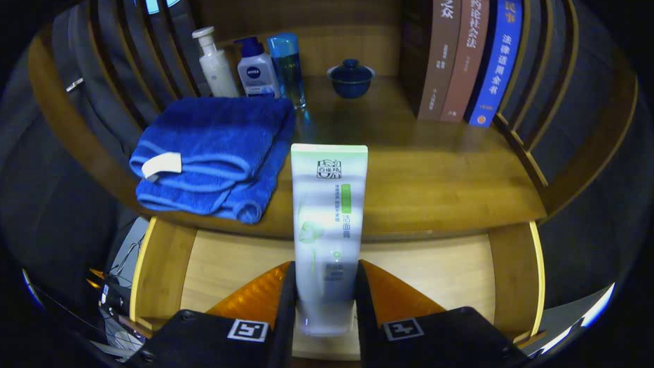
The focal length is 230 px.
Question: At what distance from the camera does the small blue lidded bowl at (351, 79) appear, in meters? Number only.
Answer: 0.293

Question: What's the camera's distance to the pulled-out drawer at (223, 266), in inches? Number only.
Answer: 11.9

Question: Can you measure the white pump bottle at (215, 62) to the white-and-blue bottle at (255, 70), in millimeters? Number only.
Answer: 64

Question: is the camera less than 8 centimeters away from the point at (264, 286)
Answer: no

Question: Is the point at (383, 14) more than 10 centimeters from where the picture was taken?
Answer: yes

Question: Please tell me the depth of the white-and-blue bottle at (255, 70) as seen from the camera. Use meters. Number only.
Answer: 0.293

